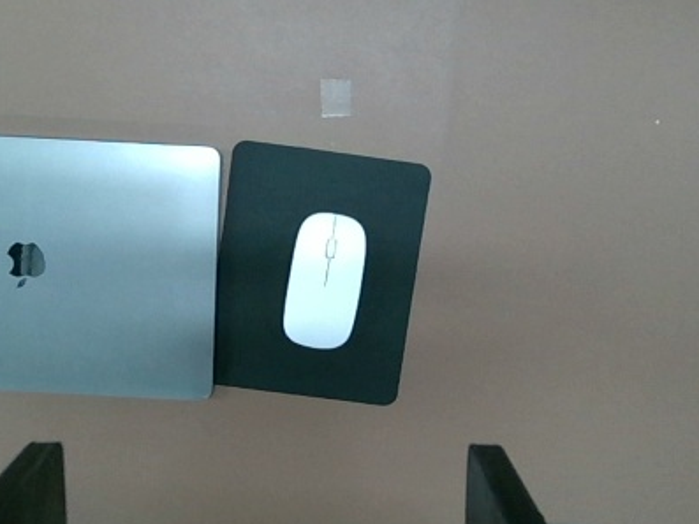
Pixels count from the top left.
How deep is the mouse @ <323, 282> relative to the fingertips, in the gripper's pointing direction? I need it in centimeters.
39.9 centimeters from the fingertips.
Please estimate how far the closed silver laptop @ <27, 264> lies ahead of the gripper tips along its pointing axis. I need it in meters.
0.387 meters forward.
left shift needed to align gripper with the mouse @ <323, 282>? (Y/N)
N
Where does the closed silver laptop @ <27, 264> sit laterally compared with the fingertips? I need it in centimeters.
Estimate: 22.0 centimeters left.
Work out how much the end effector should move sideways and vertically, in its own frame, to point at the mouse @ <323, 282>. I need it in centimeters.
Go 2.0 centimeters right and 3.9 centimeters down.
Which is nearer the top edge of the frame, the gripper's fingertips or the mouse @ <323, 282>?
The mouse @ <323, 282> is closer to the top edge than the gripper's fingertips.
